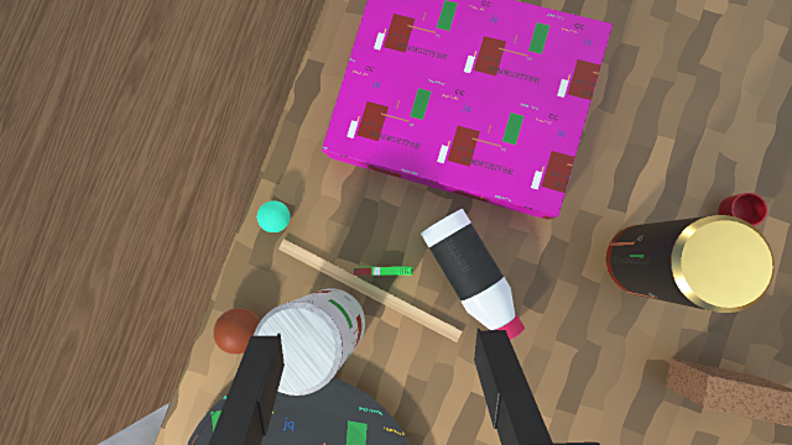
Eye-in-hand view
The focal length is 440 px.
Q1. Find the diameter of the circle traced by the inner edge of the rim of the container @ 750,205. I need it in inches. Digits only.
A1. 1.1

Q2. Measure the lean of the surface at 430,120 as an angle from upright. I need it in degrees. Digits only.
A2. 90

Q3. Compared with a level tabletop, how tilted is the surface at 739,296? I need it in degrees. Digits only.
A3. 0

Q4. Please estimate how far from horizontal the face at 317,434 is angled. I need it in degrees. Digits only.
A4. 0

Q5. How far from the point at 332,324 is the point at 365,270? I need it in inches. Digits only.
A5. 3.4

